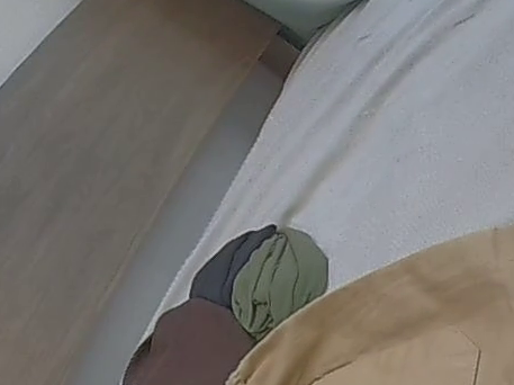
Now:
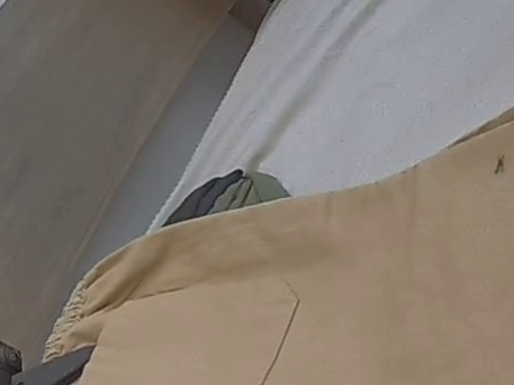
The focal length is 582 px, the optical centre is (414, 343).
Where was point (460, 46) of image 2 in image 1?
[496, 117]
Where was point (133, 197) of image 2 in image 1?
[162, 239]
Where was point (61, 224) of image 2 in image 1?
[91, 264]
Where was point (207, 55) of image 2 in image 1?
[236, 101]
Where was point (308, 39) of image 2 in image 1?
[340, 93]
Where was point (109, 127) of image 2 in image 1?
[140, 170]
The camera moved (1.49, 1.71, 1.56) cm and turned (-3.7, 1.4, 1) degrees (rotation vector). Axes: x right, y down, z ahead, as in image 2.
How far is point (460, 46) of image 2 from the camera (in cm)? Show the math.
Same point in image 1: (496, 117)
Lens distortion: too large to triangulate
Depth ≈ 39.3 cm
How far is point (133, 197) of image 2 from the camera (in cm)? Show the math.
Same point in image 1: (162, 239)
Lens distortion: too large to triangulate
Depth ≈ 101.9 cm
